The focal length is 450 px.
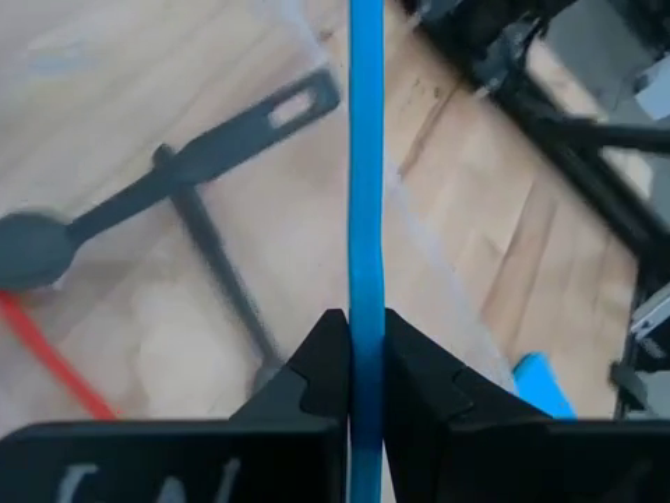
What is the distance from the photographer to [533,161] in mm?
533

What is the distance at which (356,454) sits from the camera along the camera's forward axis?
3.32 inches

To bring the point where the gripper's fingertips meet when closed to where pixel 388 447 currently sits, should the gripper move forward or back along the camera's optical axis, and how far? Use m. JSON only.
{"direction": "back", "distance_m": 0.023}

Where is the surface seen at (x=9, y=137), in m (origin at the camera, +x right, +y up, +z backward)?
(-0.194, 0.068, -0.261)

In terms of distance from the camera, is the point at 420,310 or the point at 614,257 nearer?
the point at 420,310

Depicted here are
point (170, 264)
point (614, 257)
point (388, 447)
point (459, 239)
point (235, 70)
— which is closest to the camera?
point (388, 447)

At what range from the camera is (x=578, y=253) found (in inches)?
20.62

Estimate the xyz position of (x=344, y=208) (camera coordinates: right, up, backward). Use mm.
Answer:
(7, 35, -370)

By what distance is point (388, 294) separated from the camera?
1.209ft

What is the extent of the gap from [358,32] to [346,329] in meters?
0.061

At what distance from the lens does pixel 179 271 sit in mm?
288

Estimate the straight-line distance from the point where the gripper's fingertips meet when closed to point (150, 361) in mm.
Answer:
198

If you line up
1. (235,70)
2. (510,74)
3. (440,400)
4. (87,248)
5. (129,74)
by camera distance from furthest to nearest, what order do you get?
1. (510,74)
2. (235,70)
3. (129,74)
4. (87,248)
5. (440,400)

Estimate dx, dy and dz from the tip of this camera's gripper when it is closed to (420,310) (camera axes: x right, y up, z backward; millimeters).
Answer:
(65, -30, -271)

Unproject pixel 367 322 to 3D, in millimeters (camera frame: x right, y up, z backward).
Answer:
(6, -14, -90)

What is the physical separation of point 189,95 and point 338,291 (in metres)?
0.183

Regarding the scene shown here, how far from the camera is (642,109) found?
2953 mm

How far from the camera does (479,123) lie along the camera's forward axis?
0.501m

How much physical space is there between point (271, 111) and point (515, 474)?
0.590 ft

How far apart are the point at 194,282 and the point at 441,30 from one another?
0.386 metres

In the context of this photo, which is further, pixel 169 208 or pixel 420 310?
pixel 420 310

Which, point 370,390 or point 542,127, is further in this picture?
point 542,127

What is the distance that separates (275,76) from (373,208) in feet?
1.053

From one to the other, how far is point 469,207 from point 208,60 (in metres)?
0.274

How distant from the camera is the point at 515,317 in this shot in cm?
43.8

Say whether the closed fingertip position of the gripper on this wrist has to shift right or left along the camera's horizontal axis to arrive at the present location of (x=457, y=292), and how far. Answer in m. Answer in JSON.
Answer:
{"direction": "right", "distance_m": 0.102}

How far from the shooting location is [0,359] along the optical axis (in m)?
0.228
